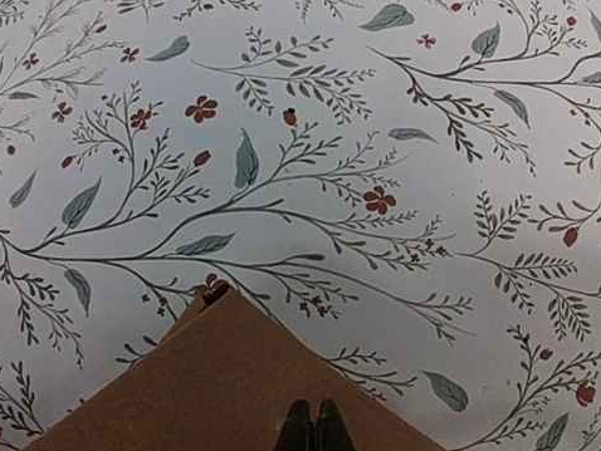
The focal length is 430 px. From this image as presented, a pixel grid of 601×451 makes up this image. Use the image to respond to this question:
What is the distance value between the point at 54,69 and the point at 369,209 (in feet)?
0.720

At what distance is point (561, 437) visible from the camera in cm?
16.3

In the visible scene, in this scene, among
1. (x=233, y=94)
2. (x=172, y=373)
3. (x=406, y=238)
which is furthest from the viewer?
(x=233, y=94)

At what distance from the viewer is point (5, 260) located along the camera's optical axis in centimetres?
20.5

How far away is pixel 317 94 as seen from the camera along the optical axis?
0.218m

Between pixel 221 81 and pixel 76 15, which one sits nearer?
pixel 221 81

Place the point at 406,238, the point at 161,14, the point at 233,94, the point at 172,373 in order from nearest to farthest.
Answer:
the point at 172,373
the point at 406,238
the point at 233,94
the point at 161,14

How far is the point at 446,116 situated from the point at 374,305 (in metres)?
0.105

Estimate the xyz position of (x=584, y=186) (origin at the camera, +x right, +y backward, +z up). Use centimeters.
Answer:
(15.2, -19.4, 1.9)

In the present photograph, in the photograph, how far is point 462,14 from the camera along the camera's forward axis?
22.7 centimetres

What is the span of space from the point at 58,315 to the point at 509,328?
0.222m

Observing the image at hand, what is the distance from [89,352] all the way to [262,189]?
11.9 cm

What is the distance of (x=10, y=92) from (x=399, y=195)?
259 millimetres

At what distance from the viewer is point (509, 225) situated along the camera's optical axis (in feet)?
0.632

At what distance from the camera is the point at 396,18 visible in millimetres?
229

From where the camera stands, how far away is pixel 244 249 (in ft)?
0.651

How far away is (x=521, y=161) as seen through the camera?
0.200 m

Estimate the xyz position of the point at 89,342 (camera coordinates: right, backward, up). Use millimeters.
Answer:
(-104, -191, -59)

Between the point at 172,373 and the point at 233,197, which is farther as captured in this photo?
the point at 233,197

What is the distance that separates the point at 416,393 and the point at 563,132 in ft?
0.523

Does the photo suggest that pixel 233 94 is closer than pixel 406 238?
No

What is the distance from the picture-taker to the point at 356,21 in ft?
0.753

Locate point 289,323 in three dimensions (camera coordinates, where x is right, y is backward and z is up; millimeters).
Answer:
(-5, -188, -44)
